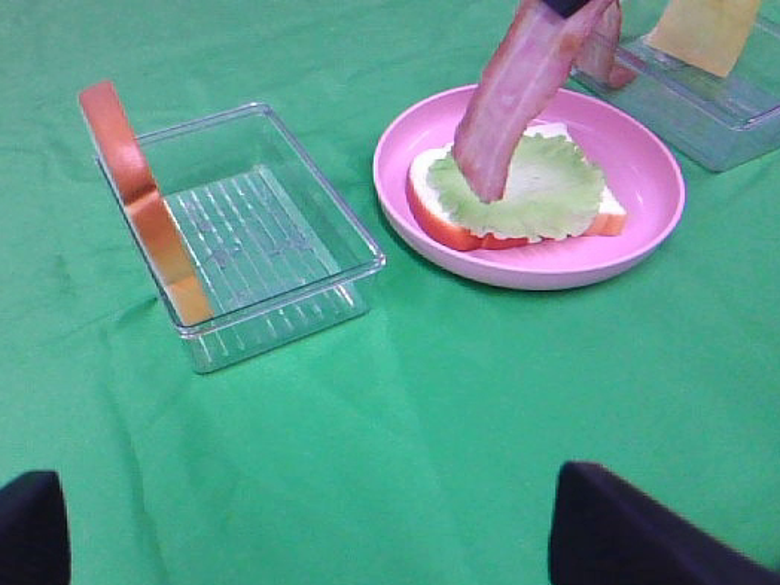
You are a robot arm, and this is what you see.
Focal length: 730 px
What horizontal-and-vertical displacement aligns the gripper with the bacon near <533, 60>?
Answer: Just 0.129 metres right and 0.064 metres up.
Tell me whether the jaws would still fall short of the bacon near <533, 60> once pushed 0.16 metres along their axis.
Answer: yes
